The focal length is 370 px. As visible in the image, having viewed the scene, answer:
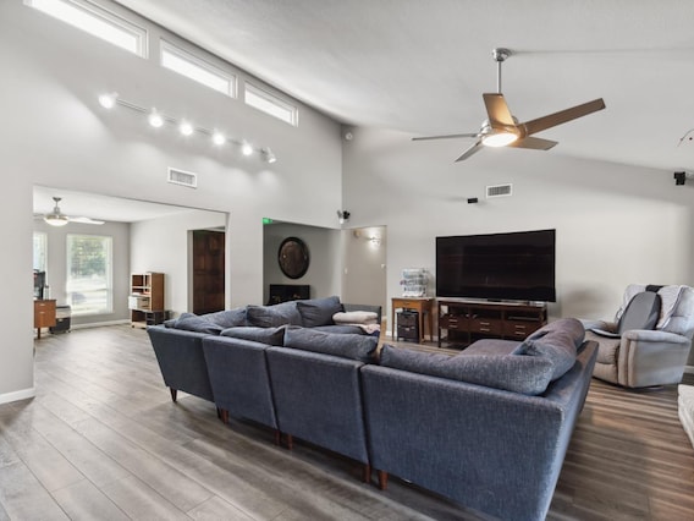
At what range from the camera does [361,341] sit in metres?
2.20

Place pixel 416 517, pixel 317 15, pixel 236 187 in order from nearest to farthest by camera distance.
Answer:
pixel 416 517
pixel 317 15
pixel 236 187

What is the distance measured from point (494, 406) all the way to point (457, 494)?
533 mm

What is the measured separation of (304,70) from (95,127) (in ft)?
8.08

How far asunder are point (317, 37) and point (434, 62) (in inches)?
43.2

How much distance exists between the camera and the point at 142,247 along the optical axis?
27.2 feet

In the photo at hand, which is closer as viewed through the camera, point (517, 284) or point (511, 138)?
point (511, 138)

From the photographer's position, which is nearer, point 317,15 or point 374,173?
point 317,15

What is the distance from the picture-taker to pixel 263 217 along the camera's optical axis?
6.24 meters

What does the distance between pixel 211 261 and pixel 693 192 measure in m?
7.78

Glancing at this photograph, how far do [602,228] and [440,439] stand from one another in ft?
15.3

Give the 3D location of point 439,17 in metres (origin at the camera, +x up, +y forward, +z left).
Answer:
(1.57, 2.41, -0.60)

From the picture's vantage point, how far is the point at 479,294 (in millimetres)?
5698

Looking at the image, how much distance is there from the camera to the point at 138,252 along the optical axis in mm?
8392

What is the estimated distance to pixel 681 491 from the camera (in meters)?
2.06

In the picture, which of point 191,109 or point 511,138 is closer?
point 511,138

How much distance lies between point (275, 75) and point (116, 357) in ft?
14.7

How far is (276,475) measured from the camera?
2.25 meters

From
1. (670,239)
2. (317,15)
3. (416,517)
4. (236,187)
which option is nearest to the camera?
(416,517)

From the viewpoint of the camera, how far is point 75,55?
4058mm

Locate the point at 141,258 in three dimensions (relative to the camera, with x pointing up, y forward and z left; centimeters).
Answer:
(4, 831, 457)

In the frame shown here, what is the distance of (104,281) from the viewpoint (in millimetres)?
8313

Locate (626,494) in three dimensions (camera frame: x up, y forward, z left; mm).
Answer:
(-1286, 2029, -1534)
